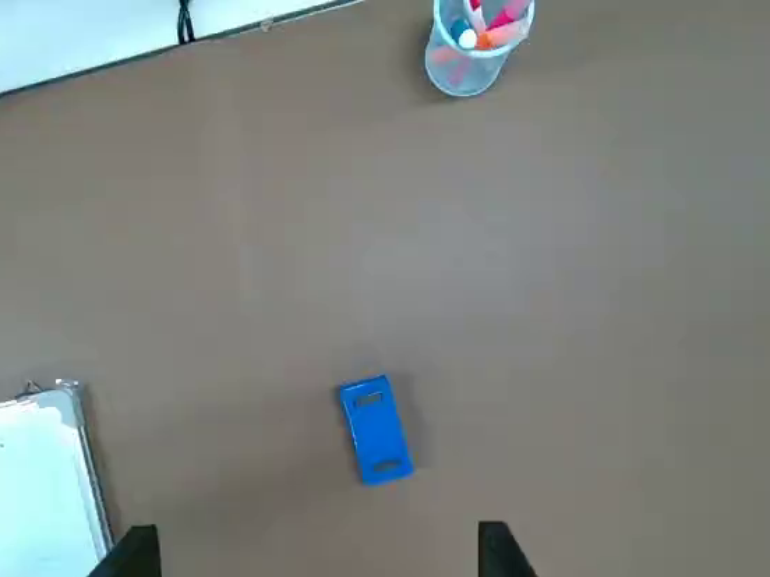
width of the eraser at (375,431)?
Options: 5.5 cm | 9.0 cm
5.5 cm
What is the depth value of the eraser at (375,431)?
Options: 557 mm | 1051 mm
557 mm
